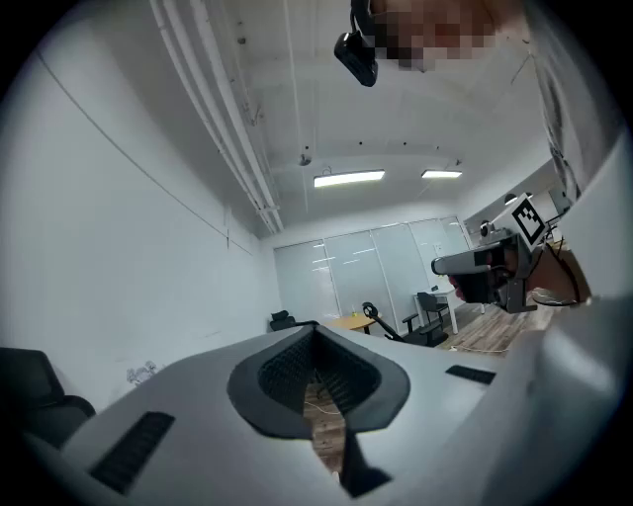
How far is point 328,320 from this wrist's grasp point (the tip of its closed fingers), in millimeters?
2690

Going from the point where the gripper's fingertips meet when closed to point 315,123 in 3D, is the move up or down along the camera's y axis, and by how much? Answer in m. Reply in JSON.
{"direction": "up", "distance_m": 1.781}

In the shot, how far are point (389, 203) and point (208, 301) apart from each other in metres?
3.737

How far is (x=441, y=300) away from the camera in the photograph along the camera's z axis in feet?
6.670

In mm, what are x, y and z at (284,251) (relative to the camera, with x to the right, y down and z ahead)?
(-579, -59, 2853)

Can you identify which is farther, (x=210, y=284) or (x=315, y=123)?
(x=315, y=123)

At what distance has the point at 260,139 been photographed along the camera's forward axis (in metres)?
1.663

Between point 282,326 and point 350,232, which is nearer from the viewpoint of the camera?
point 282,326

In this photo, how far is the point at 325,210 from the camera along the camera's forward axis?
3.095 m

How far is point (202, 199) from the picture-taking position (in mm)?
1102

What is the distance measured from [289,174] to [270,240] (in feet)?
4.304

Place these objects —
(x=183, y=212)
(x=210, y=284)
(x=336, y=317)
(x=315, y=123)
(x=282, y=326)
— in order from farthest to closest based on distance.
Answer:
(x=336, y=317) → (x=282, y=326) → (x=315, y=123) → (x=210, y=284) → (x=183, y=212)

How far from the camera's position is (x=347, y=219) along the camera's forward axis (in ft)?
9.984

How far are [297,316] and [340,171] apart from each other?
278.6cm

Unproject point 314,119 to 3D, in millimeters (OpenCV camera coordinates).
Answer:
(-4, -1731, 1521)

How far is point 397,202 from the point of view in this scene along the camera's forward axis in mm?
3199

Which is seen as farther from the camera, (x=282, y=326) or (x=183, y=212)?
(x=282, y=326)

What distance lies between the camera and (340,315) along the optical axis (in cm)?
255.2

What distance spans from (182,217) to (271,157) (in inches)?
70.16

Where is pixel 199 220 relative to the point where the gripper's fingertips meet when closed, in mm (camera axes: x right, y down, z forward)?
(-965, -335, 942)

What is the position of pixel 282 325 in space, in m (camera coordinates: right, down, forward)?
(-0.521, 1.165, 2.283)

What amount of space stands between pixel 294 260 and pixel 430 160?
346.3cm

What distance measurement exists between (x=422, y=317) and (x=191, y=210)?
151.63 inches

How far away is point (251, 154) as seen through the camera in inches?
48.94

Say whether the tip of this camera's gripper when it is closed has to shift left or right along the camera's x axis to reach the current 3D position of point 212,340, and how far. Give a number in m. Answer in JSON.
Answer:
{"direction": "left", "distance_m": 0.810}

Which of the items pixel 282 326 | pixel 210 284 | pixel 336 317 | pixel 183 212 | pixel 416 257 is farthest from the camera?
pixel 416 257

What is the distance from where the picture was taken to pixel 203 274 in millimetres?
1036
